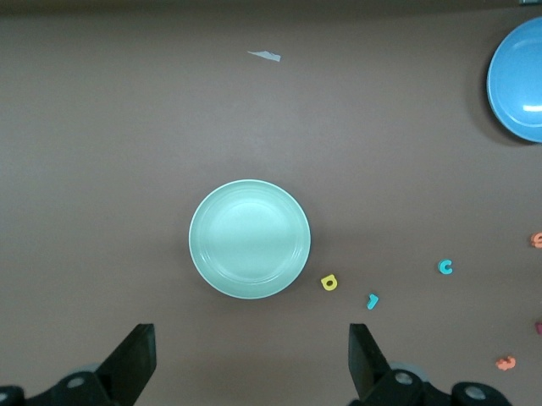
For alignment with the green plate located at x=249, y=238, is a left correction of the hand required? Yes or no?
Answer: yes
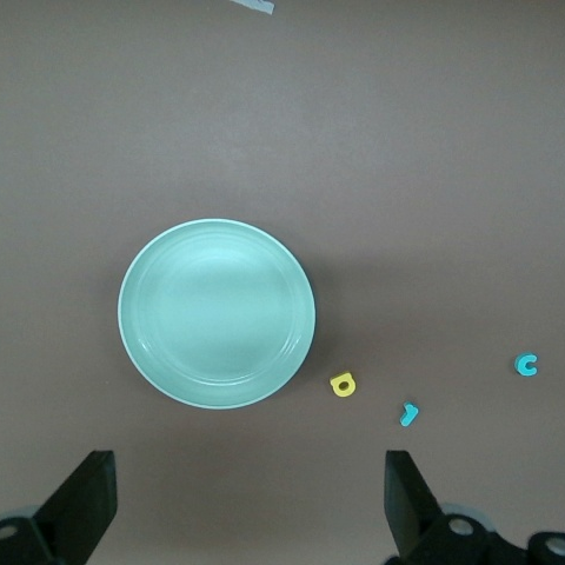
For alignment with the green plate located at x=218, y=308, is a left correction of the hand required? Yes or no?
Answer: yes
